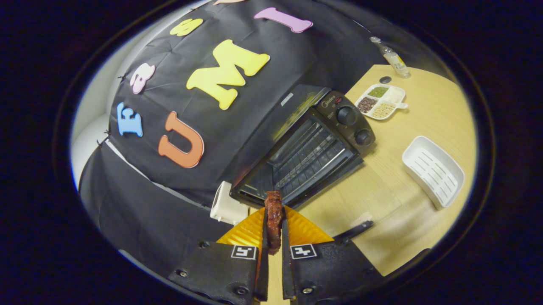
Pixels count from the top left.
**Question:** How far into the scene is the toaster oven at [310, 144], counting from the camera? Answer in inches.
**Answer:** The camera is 16.6 in from the toaster oven at [310, 144].

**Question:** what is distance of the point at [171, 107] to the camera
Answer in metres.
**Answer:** It's 0.520 m away.

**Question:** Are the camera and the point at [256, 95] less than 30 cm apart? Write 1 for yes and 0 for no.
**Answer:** 0

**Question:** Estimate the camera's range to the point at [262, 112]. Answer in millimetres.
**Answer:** Around 589 mm.

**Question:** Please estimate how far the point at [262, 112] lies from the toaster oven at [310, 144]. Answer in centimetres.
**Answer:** roughly 29.8 cm

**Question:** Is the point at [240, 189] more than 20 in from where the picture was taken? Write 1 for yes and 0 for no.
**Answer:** 0

